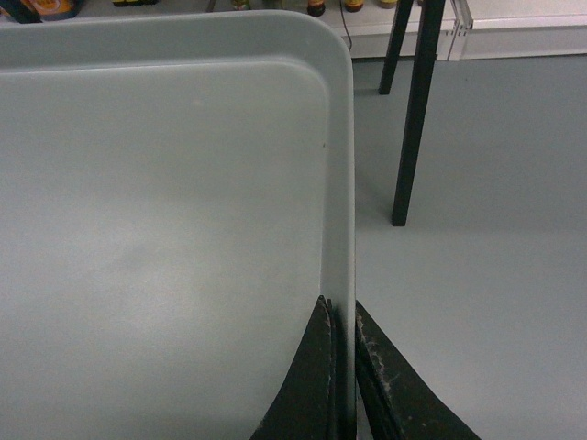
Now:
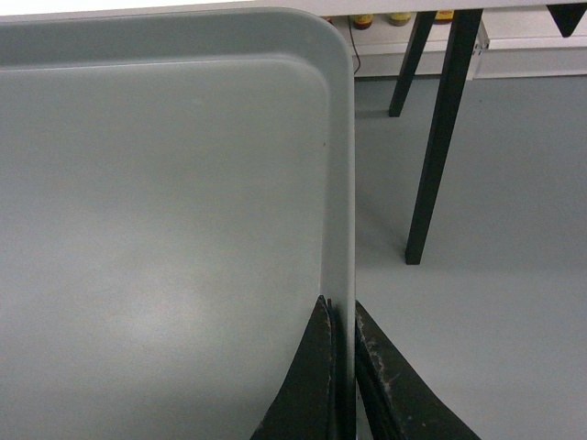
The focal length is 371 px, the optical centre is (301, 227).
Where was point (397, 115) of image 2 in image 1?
[386, 93]
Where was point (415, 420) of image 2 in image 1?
on the gripper
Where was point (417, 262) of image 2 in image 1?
[403, 224]
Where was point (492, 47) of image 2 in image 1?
[475, 27]
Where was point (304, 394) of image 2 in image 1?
on the gripper
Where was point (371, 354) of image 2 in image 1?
on the gripper
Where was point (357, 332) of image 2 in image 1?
on the gripper
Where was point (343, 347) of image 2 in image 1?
on the gripper
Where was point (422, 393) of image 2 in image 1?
on the gripper
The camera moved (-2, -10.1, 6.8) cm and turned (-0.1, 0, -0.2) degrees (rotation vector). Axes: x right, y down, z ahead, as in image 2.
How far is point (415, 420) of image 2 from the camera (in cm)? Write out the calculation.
Match in image 1: it moves with the camera, so can't triangulate
Estimated depth ≈ 6.2 cm
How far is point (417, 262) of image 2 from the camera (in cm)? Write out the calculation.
Match in image 1: (403, 224)
Lens distortion: small
Corrected for the turn = (403, 224) rotated by (0.1, 0, 0.2) degrees = (403, 224)
Parallax in y = 224 - 262 = -38 px
Pixels from centre = 224 - 227 = -3 px
Depth = (focal length * move down - pixels from centre * move ahead) / parallax = (371 * (-10.1) - (-3) * 6.8) / (-38) = (-3747.1 - (-20.4)) / (-38) = -3726.7 / (-38) = 98.1 cm
